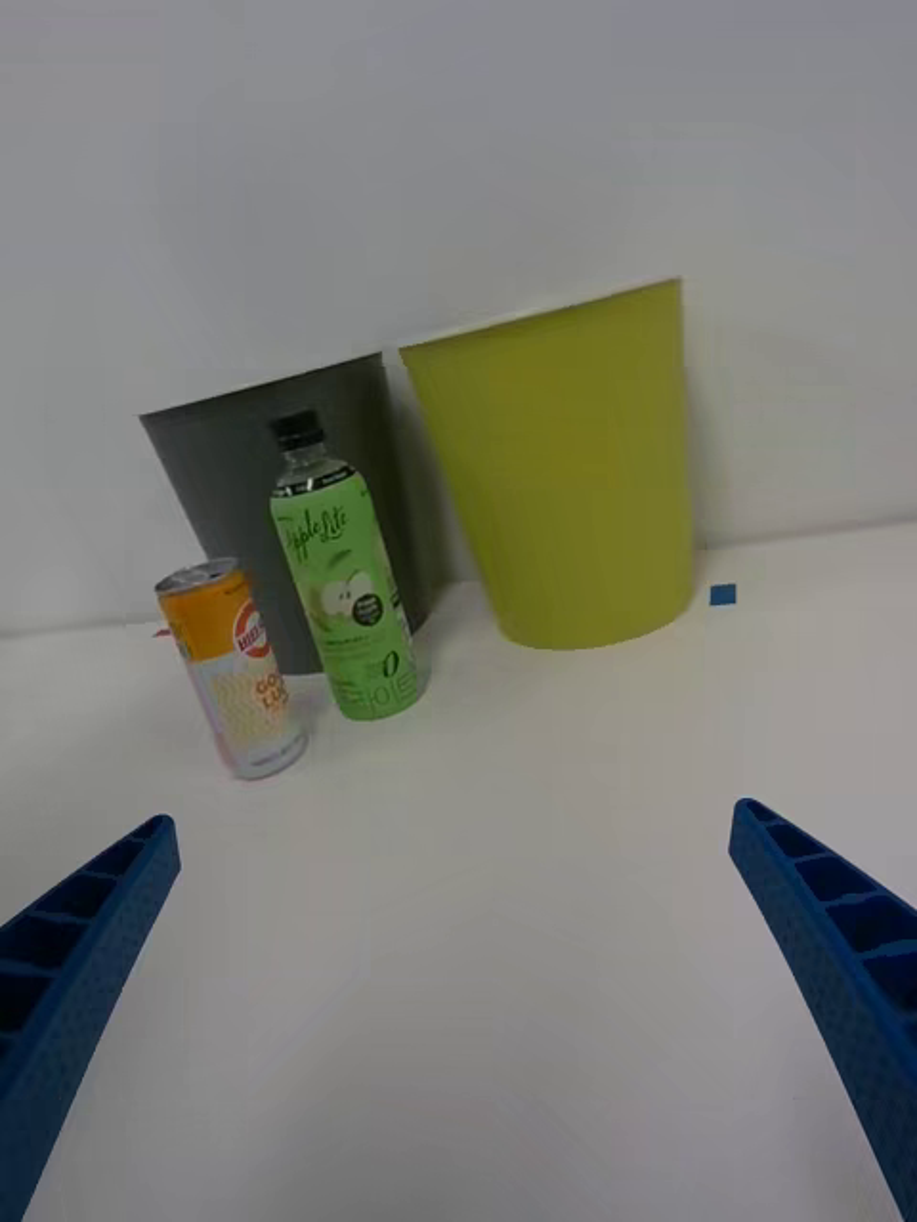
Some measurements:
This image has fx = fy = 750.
Operator: Depth estimate for the green bottle at [329, 531], please.
a: 35.4 in
b: 68.8 in
c: 133.7 in
d: 18.2 in
Robot: d
Operator: Before the grasp: does the green bottle at [329, 531] fit within a 1 in grip aperture?
a: No
b: Yes
Robot: a
Operator: What distance separates the gray bin at [224, 464] from the camera?
a: 20.7 in
b: 9.9 in
c: 43.6 in
d: 91.8 in
Robot: a
Operator: How much length does the green bottle at [329, 531] have?
a: 8.1 in
b: 4.6 in
Robot: a
